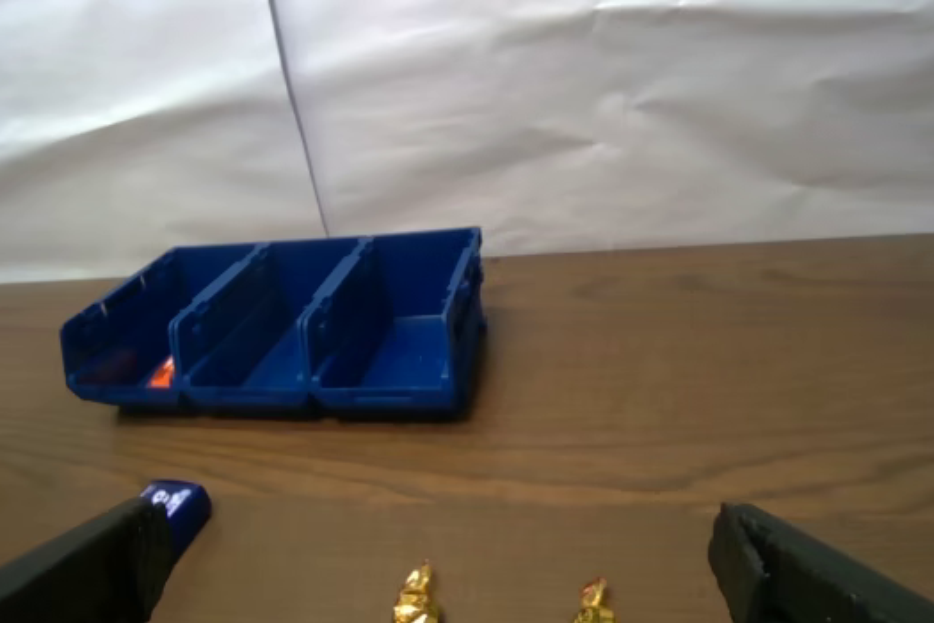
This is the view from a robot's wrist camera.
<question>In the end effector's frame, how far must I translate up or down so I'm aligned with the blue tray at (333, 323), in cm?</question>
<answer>12.1 centimeters down</answer>
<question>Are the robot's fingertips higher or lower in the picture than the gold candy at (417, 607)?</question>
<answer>higher</answer>
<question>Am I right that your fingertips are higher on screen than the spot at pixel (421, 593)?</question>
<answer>yes</answer>
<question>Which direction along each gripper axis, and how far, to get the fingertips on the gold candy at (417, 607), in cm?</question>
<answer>1.6 centimeters to the left, then 16.8 centimeters down, then 10.1 centimeters forward</answer>
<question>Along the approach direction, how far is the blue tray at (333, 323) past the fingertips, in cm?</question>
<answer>~29.1 centimeters</answer>
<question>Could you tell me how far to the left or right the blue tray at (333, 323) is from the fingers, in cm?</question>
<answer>8.6 centimeters to the left</answer>
